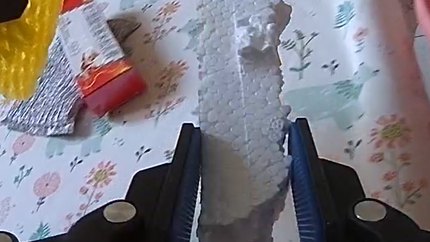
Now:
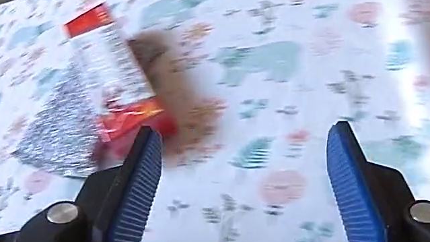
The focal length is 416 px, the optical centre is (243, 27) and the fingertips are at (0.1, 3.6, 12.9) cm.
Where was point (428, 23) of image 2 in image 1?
out of view
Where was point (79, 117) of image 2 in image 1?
[61, 85]
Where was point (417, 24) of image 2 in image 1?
out of view
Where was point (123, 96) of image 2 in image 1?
[97, 59]
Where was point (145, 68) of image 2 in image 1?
[120, 41]
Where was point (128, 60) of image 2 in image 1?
[104, 30]
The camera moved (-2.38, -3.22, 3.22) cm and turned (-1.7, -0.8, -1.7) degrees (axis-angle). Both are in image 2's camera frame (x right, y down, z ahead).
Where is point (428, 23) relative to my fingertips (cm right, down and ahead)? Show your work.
Match in image 1: out of view, so can't triangulate
Estimated depth ≈ 24.8 cm
Right of the camera ≈ 11.9 cm
Down from the camera ≈ -0.3 cm
From the fingertips = (right, down, depth) − fingertips = (11.9, -0.3, 24.8) − (0.1, 3.6, 12.9) = (11.8, -3.9, 11.9) cm
Between the fingers? no
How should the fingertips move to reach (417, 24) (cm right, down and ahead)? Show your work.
Match in image 1: out of view, so can't triangulate
Estimated depth ≈ 24.9 cm
Right of the camera ≈ 11.1 cm
Down from the camera ≈ -0.2 cm
From the fingertips = (right, down, depth) − fingertips = (11.1, -0.2, 24.9) − (0.1, 3.6, 12.9) = (11.0, -3.8, 12.0) cm
Between the fingers? no
